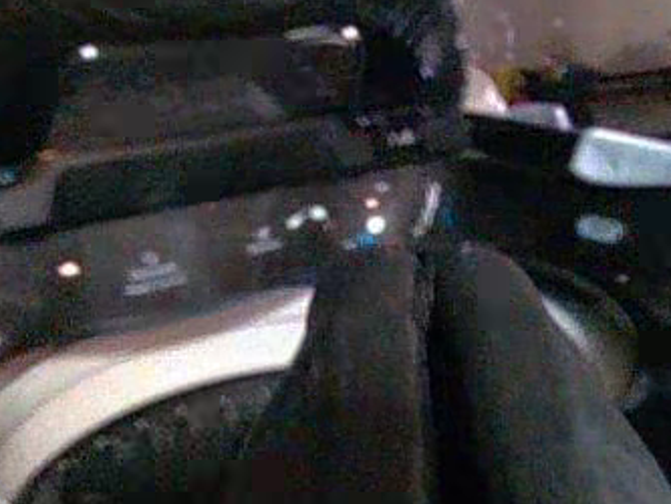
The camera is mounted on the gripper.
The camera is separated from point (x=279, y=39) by 54.0cm.
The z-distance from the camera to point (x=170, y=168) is 54.5cm.
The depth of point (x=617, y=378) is 42.3cm.
